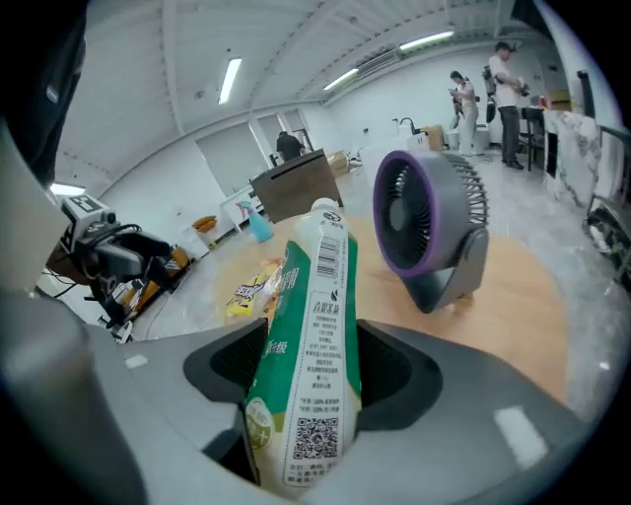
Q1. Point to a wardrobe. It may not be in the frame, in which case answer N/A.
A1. N/A

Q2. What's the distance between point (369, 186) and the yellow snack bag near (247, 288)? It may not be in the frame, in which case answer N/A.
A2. Close to 2.30 metres.

